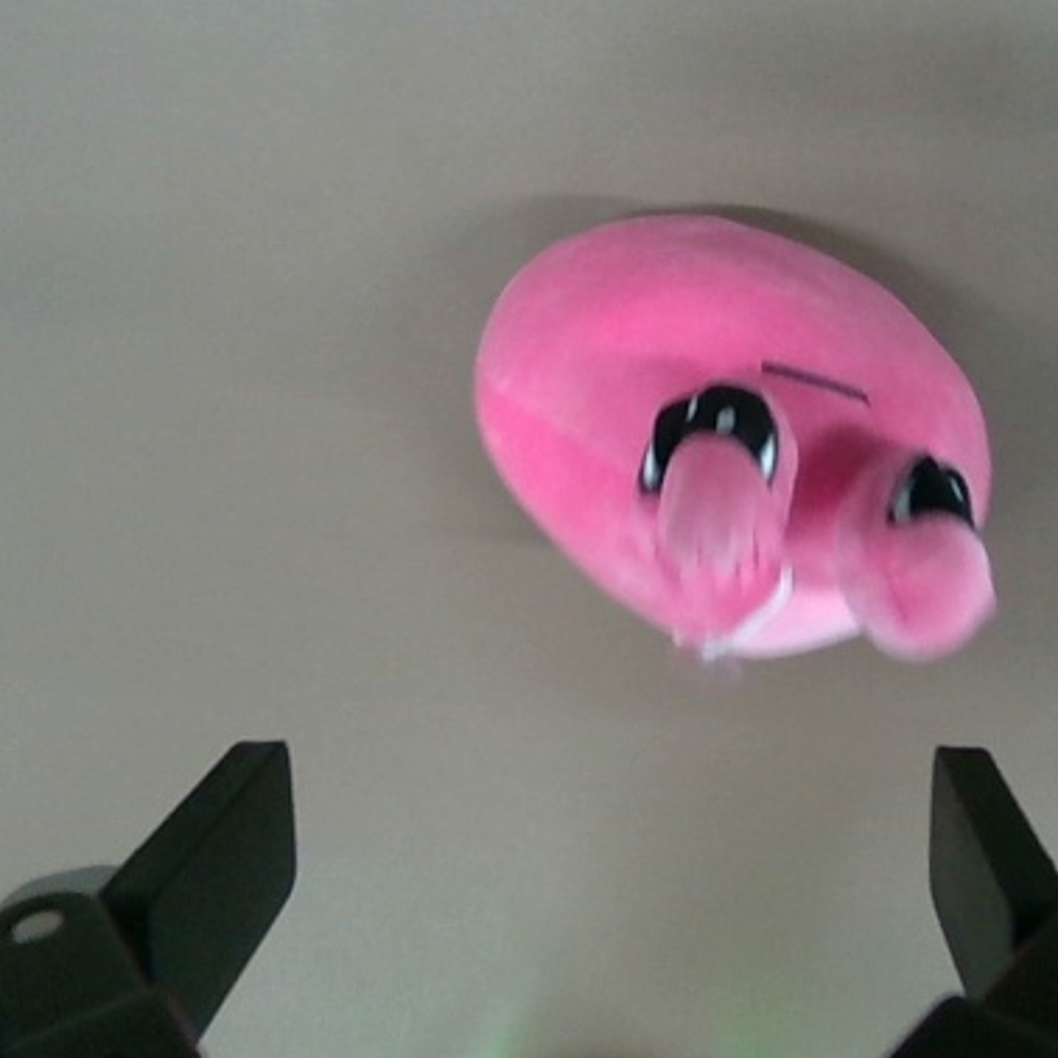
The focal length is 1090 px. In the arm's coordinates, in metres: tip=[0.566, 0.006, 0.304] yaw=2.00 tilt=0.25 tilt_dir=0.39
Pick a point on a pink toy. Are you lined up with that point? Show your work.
Pink toy: pixel (717, 415)
Where the gripper would land: (647, 434)
Gap right in the image ≈ 0.020 m
Gap up in the image ≈ 0.008 m
Image right, in the arm's axes = (cos(yaw), sin(yaw)) = (cos(2.00), sin(2.00)) = (-0.416, 0.909)
Image up, in the arm's axes = (-sin(yaw), cos(yaw)) = (-0.909, -0.416)
Move = gap right × image right + gap up × image up = 0.020 × (-0.416, 0.909) + 0.008 × (-0.909, -0.416) = (-0.016, 0.015) m
New position = tip + move = (0.566, 0.006) + (-0.016, 0.015) = (0.550, 0.021) m
Distance to move = √((-0.016)² + 0.015²) = 0.022 m
Lined up (within 0.02 m)? 0.022 ≥ 0.02, so no
